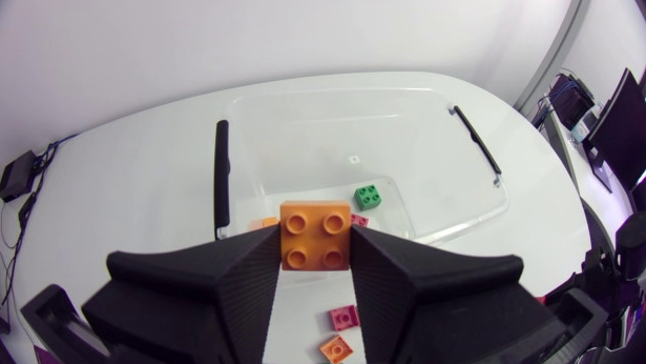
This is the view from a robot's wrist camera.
By my estimate, the orange brick at (315, 228) is 0.103 metres from the camera.
Relative to the point at (289, 256), the point at (169, 97) is further back by 0.356 metres.
Along the camera's viewing axis, the point at (362, 139) is 0.331 metres out.
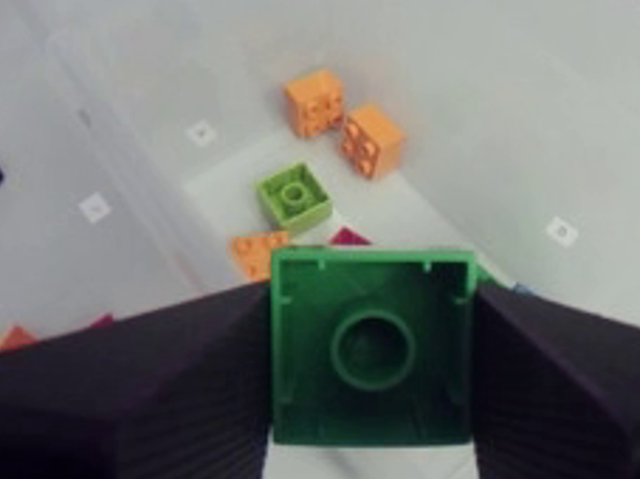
By my estimate, the container at (635, 133) is 0.250 metres from the camera.
Along the camera's viewing axis, the green brick at (370, 328) is 0.100 metres out.
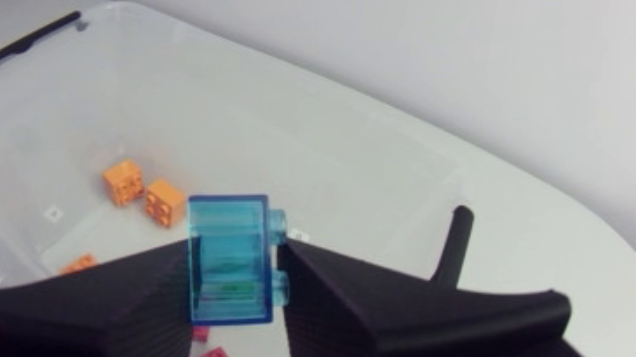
By my estimate, the translucent blue duplo brick at (230, 249) is 0.095 metres from the camera.
Along the camera's viewing axis, the point at (424, 230) is 0.211 metres out.
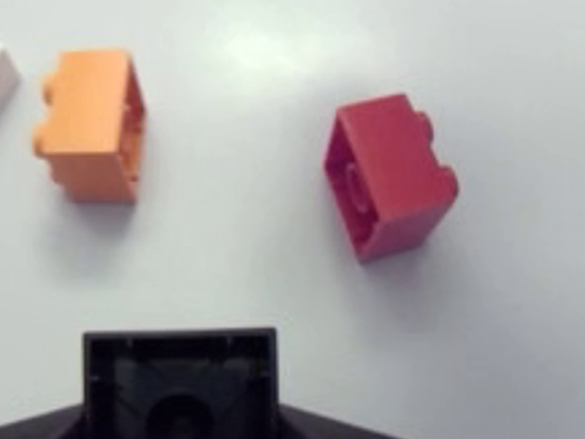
By my estimate, the point at (134, 396) is 0.094 metres from the camera.
Along the camera's viewing axis, the orange brick at (93, 126) is 0.142 metres out.
